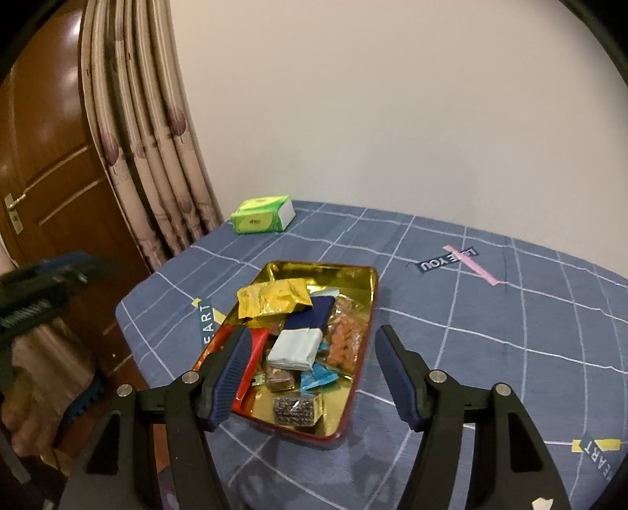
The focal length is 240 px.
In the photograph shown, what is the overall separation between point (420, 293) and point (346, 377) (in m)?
0.173

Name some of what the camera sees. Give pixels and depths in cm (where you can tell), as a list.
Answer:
- wooden door (47, 156)
- blue checked tablecloth (490, 314): 27.3 cm
- gold-lined tin tray (364, 290): 35.6 cm
- curtain (149, 137): 68.1 cm
- yellow packet (274, 300): 28.9 cm
- green tissue pack (263, 216): 54.6 cm

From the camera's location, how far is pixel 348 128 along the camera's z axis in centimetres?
50.0

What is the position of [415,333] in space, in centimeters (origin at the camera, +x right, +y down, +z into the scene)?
(13.1, 8.5, 28.4)

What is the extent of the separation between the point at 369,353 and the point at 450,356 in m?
0.103

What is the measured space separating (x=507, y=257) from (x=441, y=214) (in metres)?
0.186

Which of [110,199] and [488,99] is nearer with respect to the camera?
[488,99]

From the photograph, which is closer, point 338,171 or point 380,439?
point 380,439

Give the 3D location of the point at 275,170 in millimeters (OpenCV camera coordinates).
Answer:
(-118, -301, 708)

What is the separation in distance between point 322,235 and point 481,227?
14.26 inches

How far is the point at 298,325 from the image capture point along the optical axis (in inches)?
10.99

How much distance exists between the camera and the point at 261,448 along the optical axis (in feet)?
0.636

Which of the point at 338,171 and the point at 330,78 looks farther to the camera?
the point at 338,171

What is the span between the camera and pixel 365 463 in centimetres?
17.0

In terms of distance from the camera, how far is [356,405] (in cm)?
22.5

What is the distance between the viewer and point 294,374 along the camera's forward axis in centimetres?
24.7

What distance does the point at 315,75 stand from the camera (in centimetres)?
45.1

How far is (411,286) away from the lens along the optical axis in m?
0.352
